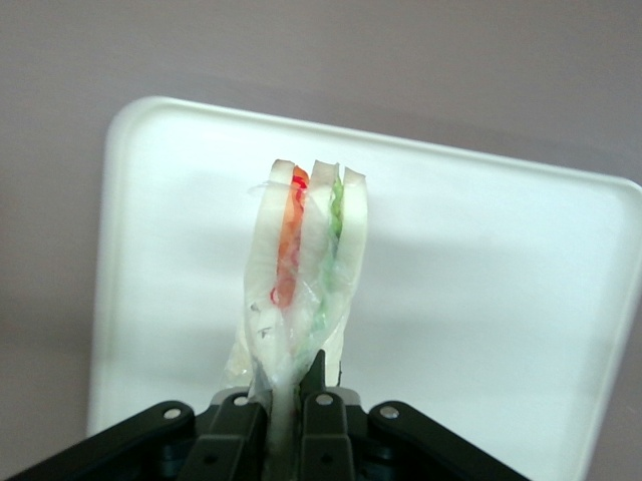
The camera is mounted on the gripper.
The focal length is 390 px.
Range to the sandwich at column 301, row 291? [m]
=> 0.138 m
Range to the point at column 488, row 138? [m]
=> 0.272 m
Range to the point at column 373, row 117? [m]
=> 0.263 m
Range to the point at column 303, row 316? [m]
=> 0.136 m
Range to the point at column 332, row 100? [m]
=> 0.260 m
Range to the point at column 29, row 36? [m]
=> 0.239 m
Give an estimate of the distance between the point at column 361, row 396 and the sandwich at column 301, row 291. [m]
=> 0.189 m
